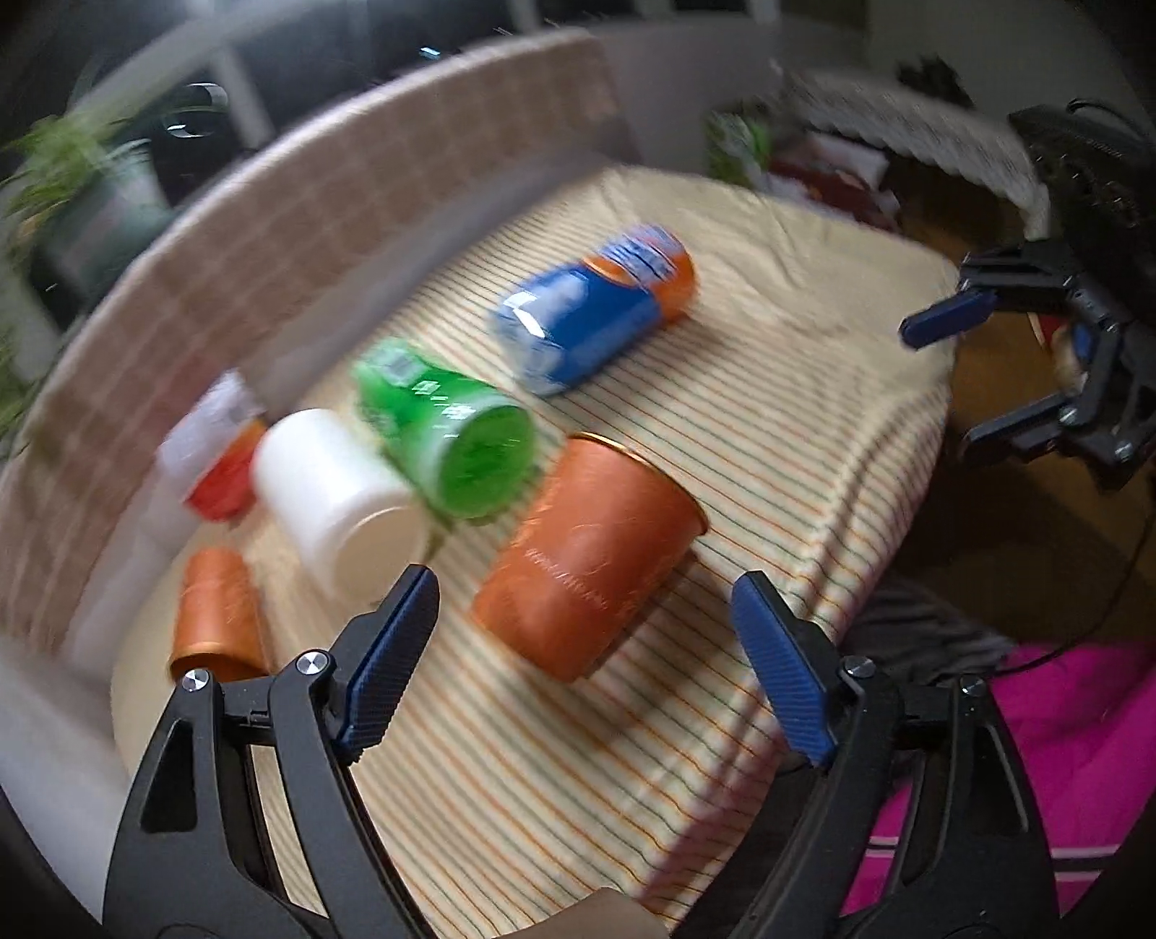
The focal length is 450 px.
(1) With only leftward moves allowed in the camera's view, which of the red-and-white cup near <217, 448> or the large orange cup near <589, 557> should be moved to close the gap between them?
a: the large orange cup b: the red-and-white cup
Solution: a
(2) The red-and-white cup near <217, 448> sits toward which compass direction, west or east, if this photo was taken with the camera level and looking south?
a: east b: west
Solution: a
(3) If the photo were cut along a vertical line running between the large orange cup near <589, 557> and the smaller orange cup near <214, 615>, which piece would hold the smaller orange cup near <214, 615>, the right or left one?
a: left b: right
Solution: a
